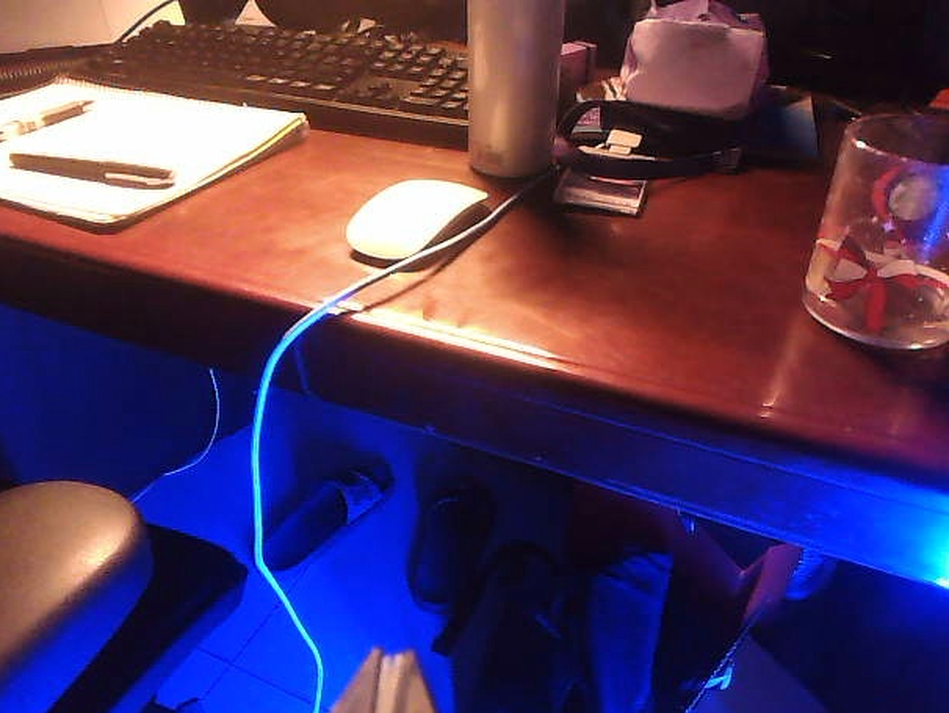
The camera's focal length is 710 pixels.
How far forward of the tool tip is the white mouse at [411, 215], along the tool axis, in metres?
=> 0.380 metres along the approach axis.
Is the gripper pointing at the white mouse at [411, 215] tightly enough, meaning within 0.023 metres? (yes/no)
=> no
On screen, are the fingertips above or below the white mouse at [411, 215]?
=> The fingertips appear below the white mouse at [411, 215] in the shot.
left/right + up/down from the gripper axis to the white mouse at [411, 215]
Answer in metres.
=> Move 0.026 metres to the left and 0.049 metres down.
